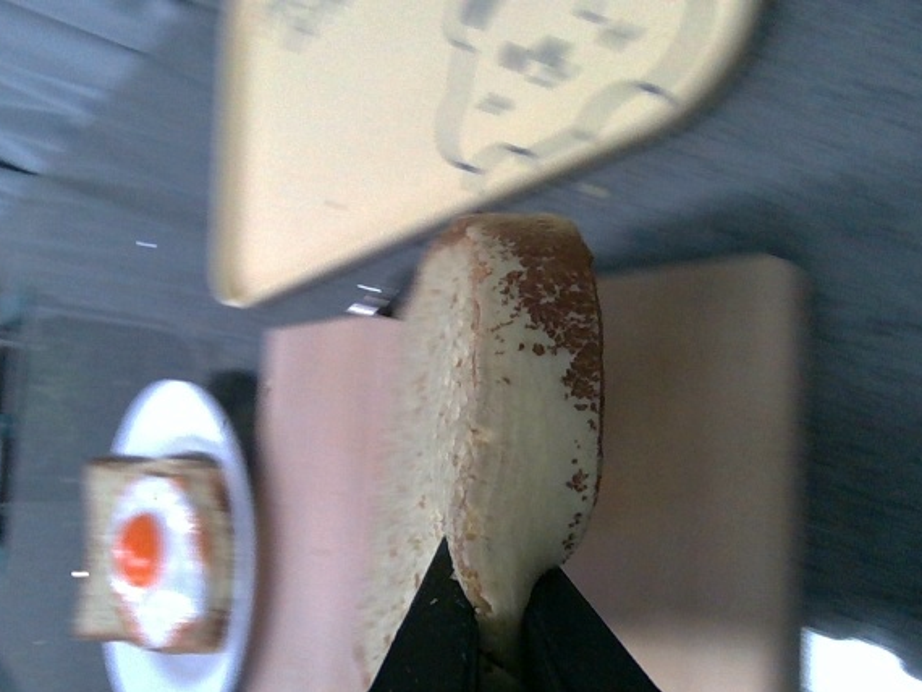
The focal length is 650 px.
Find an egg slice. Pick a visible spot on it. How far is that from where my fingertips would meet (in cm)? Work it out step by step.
Where the fingertips would meet: at (467, 540), depth ≈ 10.0 cm
Egg slice: at (159, 582), depth ≈ 34.0 cm
Ahead = object depth − fingertip depth = 34.0 − 10.0 = 24.0 cm
Right of the fingertips ≈ -14.5 cm
Down from the fingertips ≈ 7.7 cm
Straight-line distance = √(ahead² + right² + down²) = √(24.0² + (-14.5)² + 7.7²) = 29.1 cm
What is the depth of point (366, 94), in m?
0.301
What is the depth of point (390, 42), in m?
0.289
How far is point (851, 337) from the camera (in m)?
0.146
